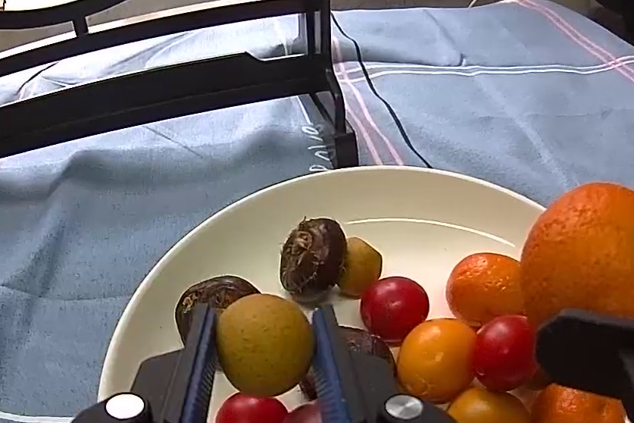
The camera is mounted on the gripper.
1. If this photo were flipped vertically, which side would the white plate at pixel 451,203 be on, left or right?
right
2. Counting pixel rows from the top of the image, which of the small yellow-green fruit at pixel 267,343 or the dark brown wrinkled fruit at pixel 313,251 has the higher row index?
the small yellow-green fruit
